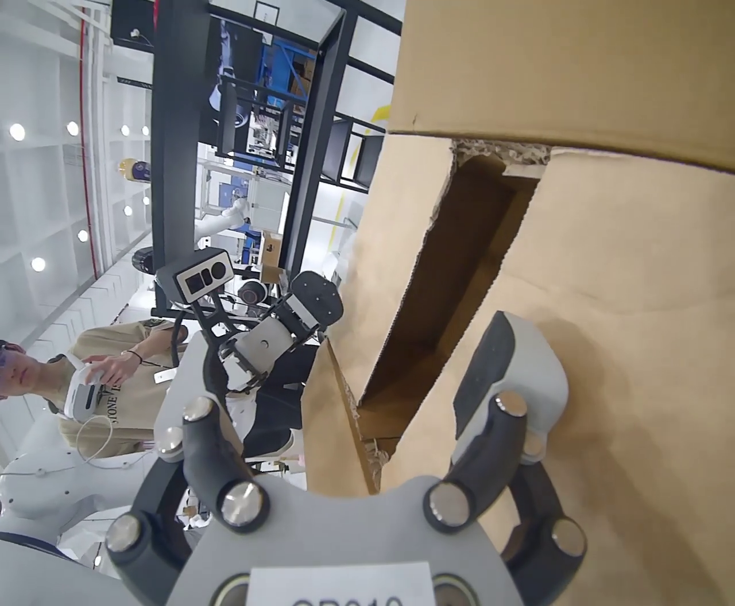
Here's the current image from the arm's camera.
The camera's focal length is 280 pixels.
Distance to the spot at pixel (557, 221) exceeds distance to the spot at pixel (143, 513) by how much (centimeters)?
3.4
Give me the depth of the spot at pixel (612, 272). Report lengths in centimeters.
7.9
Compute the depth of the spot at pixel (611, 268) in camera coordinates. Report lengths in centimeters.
8.0
